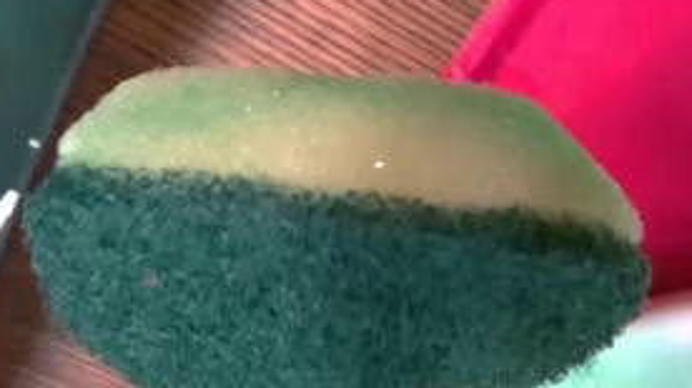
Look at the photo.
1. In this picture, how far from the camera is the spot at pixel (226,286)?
0.071 m.
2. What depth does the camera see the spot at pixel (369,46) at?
Its depth is about 0.198 m.
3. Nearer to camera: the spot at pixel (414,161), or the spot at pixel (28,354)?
The closer one is the spot at pixel (414,161).
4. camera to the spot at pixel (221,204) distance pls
It's 0.069 m away.
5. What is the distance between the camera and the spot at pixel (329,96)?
Roughly 0.077 m.
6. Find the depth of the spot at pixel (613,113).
Maybe 0.199 m.
